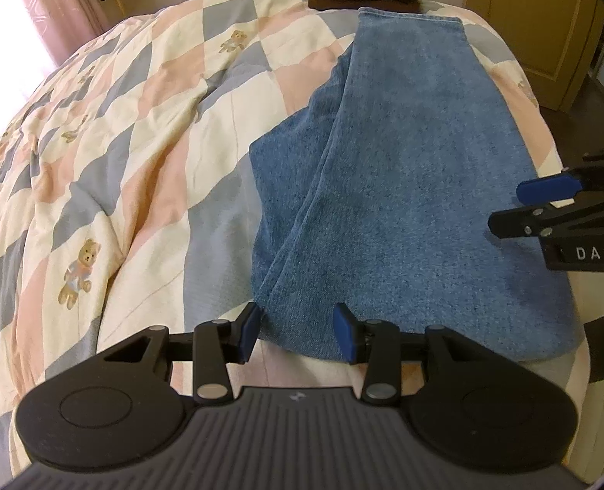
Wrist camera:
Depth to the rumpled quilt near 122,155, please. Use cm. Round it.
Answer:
32 cm.
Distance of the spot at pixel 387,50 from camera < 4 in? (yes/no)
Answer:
No.
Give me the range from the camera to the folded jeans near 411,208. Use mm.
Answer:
201 mm.
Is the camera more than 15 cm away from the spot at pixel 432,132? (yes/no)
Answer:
Yes.
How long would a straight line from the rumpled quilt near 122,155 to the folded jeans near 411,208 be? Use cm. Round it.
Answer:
36 cm.
